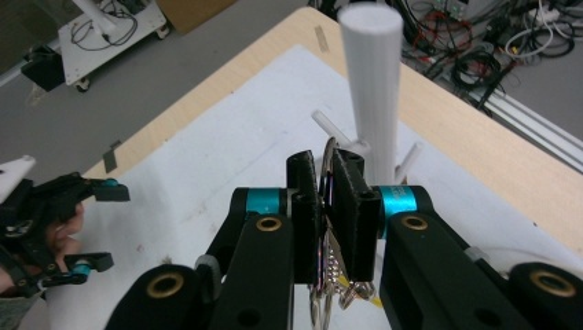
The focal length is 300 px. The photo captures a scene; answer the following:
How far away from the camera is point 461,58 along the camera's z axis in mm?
1104

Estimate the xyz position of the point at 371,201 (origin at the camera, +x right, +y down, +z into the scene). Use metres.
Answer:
(0.021, 0.009, 0.076)

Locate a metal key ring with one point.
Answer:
(330, 156)

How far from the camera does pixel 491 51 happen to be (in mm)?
1086

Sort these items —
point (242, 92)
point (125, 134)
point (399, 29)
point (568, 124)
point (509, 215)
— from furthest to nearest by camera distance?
point (125, 134) → point (568, 124) → point (242, 92) → point (509, 215) → point (399, 29)

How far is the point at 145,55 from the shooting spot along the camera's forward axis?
172.9cm

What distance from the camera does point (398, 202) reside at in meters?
0.08

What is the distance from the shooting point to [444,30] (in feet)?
3.97

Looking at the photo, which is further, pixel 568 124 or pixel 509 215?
pixel 568 124

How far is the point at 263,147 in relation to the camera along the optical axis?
1.338 feet

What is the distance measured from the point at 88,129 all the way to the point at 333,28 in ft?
5.16

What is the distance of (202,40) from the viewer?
163.4cm

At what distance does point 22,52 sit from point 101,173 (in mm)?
2389

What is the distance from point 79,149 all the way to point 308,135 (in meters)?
1.59

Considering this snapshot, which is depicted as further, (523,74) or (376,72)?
(523,74)

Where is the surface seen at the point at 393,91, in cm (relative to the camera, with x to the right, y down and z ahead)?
(4.0, -2.8, 11.6)

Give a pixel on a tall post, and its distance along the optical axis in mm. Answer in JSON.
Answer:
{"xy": [374, 88], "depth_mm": 111}

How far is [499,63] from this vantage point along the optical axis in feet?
3.42

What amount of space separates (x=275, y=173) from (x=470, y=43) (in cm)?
114.9
